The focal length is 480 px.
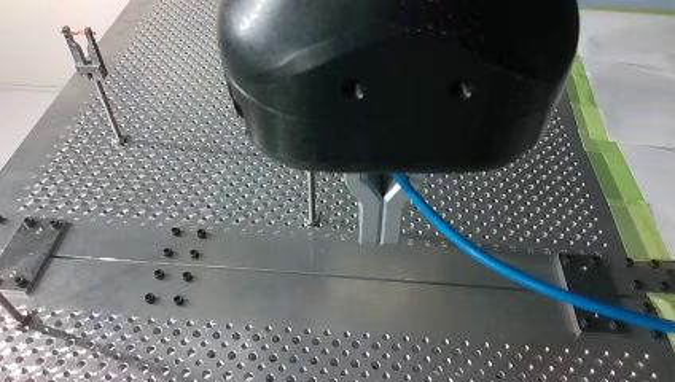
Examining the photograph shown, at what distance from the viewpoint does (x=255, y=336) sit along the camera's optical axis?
48.8 centimetres

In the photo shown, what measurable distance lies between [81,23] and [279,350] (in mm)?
1559

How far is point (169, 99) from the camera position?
0.743 metres

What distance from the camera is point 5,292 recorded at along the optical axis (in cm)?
51.3

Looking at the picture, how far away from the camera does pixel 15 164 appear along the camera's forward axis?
64.2 centimetres

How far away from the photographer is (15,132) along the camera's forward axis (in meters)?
1.679

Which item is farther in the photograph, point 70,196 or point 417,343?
point 70,196

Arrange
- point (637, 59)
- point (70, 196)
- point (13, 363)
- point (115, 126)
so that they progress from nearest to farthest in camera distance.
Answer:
point (13, 363) < point (70, 196) < point (115, 126) < point (637, 59)

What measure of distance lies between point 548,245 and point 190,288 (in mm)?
413

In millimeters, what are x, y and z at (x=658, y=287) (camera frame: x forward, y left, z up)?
(536, -350, -95)

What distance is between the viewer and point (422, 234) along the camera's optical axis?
58.1 centimetres

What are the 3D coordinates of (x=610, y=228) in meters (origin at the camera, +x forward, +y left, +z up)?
(0.593, -0.328, -0.033)

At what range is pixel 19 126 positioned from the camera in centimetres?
170.0

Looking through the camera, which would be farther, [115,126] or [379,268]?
[115,126]

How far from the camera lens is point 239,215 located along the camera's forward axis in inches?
23.40

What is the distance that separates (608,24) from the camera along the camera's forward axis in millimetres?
948

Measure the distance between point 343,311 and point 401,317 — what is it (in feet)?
0.203

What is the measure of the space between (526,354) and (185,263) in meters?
0.373

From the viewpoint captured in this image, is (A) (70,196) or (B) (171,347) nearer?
(B) (171,347)

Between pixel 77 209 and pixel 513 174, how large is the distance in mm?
560

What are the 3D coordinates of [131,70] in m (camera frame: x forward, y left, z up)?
(0.792, 0.343, 0.213)

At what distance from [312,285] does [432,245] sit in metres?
0.150

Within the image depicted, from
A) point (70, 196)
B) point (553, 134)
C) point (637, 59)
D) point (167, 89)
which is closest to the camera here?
point (70, 196)
